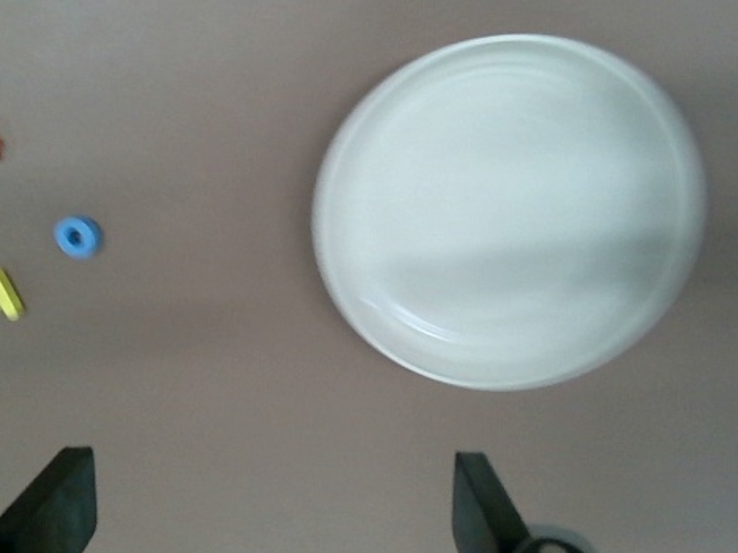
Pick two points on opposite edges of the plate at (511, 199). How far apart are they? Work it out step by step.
Actual size ≈ 20.1 cm
Edge pixels: (508, 35), (508, 389)
Size in pixels = 389 - 35 = 354 px
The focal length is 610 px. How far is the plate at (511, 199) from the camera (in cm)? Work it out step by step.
Distance from the camera = focal length × actual size / size in pixels = 610 × 20.1 / 354 = 34.6 cm
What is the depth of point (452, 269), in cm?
35.8
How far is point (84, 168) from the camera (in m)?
0.369
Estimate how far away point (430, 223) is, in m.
0.350
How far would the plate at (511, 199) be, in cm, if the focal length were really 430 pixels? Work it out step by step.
Distance from the camera = focal length × actual size / size in pixels = 430 × 20.1 / 354 = 24.4 cm
